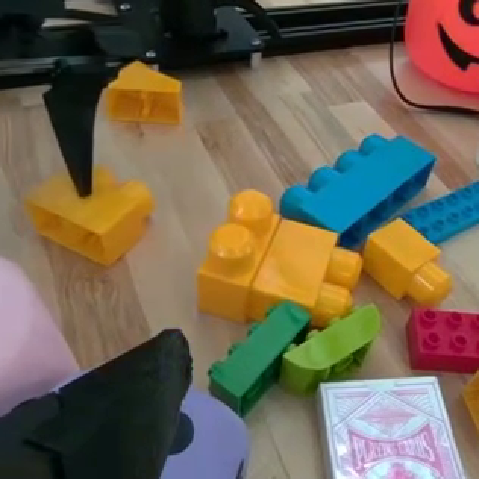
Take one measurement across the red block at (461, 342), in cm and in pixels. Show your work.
Actual span ≈ 3.5 cm
Edges: (459, 372), (464, 313)
Apparent span = √((464 − 459)² + (372 − 313)²) = 59 px
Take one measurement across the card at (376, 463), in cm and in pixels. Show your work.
Actual span ≈ 6.4 cm
Edges: (330, 470), (456, 453)
Apparent span = √((456 − 330)² + (470 − 453)²) = 127 px
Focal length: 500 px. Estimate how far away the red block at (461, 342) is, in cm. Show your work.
Distance from the camera = focal length × actual span / apparent span = 500 × 3.5 / 59 = 29.7 cm
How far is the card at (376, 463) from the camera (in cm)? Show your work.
Distance from the camera = focal length × actual span / apparent span = 500 × 6.4 / 127 = 25.2 cm
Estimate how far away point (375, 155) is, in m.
0.379
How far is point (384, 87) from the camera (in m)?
0.514
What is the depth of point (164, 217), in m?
0.357
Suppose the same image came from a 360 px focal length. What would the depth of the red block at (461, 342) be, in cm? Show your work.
Distance from the camera = focal length × actual span / apparent span = 360 × 3.5 / 59 = 21.4 cm
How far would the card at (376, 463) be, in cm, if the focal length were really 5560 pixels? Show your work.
Distance from the camera = focal length × actual span / apparent span = 5560 × 6.4 / 127 = 280.2 cm
